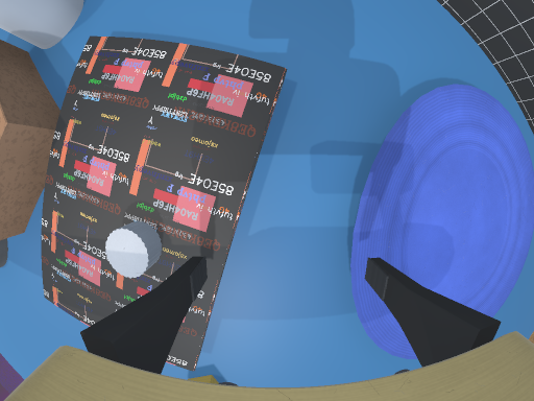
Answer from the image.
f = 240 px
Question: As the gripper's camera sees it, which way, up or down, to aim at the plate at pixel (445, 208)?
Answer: Aiming the end effector at the plate at pixel (445, 208) requires, in the camera image, a move up.

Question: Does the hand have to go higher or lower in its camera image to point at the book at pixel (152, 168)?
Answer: In the camera picture, the vertical way to aim at the book at pixel (152, 168) is up.

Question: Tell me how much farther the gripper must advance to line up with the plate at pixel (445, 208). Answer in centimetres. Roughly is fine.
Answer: In the pointing direction, the distance still to close between the jaws and the plate at pixel (445, 208) is 4 cm.

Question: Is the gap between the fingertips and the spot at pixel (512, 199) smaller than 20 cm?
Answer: No.

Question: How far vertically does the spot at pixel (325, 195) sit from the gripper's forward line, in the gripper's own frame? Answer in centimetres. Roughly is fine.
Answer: For the arm to point straight at the spot at pixel (325, 195), its up/down shift in the gripper's own frame is 3 cm up.

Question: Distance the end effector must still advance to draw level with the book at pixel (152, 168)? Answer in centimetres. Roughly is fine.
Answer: Along the tool axis, the book at pixel (152, 168) sits beyond the tool tip by 1 cm.

